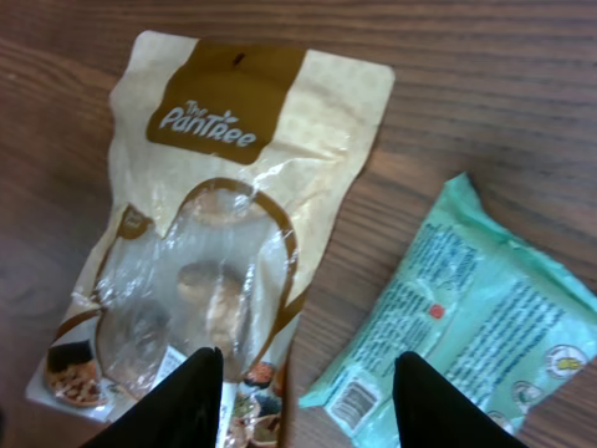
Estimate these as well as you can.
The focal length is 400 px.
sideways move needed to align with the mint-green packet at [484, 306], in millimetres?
Approximately 63 millimetres to the right.

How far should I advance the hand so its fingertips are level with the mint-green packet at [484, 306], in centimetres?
4.9 centimetres forward.

